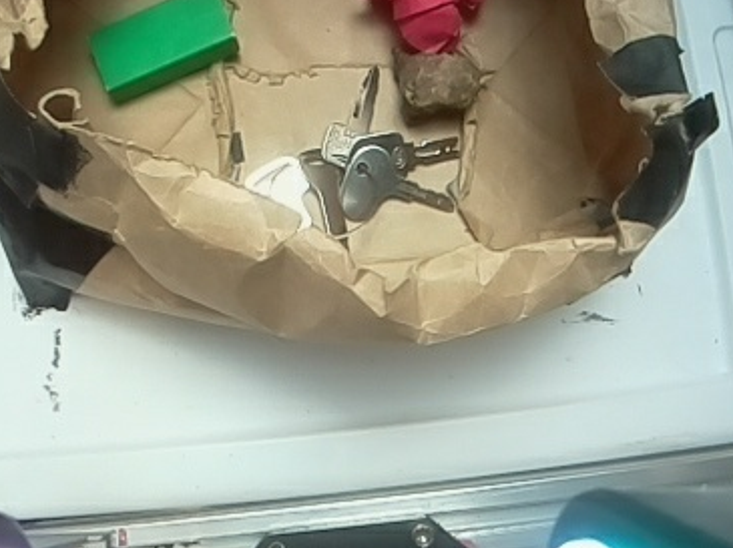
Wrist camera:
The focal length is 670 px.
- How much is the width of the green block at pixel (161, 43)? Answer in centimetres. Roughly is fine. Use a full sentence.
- The width of the green block at pixel (161, 43) is 3 centimetres.
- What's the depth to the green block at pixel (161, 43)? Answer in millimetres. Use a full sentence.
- The z-distance from the camera to the green block at pixel (161, 43) is 288 millimetres.
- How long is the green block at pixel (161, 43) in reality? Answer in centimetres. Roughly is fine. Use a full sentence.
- Physically, the green block at pixel (161, 43) is about 6 centimetres in length.
